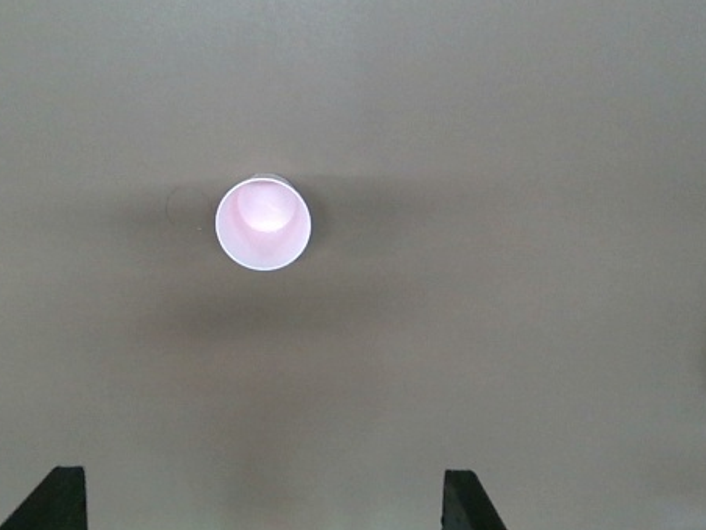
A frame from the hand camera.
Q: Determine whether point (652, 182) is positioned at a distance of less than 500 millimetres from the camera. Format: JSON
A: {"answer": false}
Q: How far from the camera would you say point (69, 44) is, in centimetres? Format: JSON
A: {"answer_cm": 49.4}
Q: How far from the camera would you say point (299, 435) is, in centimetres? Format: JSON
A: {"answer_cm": 64.3}
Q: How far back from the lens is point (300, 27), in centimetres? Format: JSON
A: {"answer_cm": 51.3}
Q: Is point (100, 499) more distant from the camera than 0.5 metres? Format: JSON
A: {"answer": true}
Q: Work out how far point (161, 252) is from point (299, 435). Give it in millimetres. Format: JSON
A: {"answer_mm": 243}
